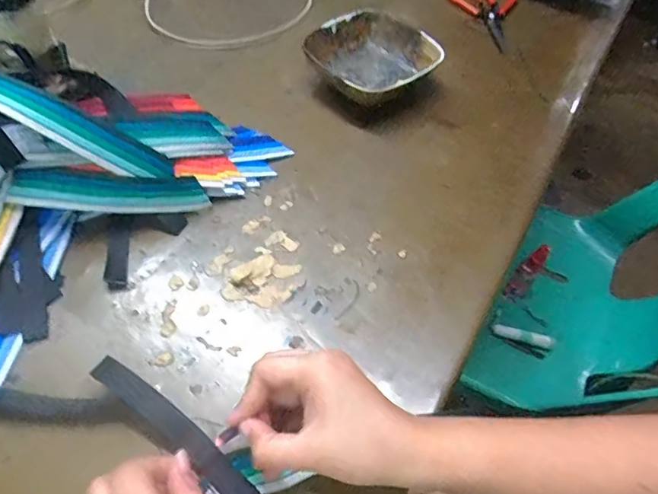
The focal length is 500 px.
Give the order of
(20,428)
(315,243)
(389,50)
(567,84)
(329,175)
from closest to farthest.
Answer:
(20,428) < (315,243) < (329,175) < (389,50) < (567,84)

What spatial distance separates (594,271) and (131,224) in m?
0.71

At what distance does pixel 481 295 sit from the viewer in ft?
1.36

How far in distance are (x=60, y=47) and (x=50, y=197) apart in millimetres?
190

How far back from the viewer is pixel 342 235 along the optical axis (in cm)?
44.1

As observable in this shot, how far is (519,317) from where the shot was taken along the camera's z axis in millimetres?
776

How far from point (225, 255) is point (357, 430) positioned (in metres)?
0.20

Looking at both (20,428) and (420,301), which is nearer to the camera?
(20,428)

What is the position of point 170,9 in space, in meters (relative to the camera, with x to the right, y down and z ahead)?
(-0.207, -0.310, 0.661)

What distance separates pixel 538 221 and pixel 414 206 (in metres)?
0.47

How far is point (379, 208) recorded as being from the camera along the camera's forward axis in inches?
18.16

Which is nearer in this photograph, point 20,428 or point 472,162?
point 20,428

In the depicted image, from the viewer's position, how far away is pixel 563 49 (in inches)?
26.26

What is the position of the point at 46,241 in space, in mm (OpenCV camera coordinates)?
(-230, -4, 402)

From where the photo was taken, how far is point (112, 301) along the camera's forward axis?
38.8 centimetres

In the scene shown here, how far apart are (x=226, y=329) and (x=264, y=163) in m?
0.18

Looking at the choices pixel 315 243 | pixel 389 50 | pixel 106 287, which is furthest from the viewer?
pixel 389 50

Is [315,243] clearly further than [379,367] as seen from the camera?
Yes

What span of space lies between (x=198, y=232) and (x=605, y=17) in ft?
2.04

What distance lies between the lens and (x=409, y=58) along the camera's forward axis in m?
0.58

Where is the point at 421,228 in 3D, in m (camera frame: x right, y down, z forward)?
(0.083, -0.016, 0.448)

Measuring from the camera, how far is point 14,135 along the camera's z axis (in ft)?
1.19

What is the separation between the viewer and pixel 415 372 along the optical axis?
368mm
